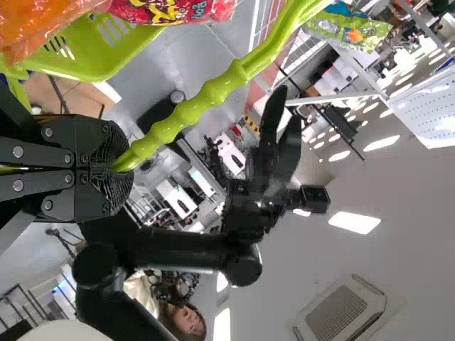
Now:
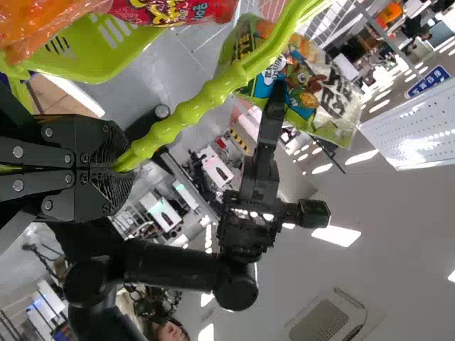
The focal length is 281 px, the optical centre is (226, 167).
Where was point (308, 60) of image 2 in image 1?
moved
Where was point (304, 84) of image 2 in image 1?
moved
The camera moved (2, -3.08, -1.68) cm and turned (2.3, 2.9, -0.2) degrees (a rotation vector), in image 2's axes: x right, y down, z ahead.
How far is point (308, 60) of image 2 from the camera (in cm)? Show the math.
In image 1: it moved, so can't triangulate
Depth by eye ~ 32.1 cm
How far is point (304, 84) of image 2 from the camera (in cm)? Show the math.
In image 1: it moved, so can't triangulate
Depth by eye ~ 31.9 cm
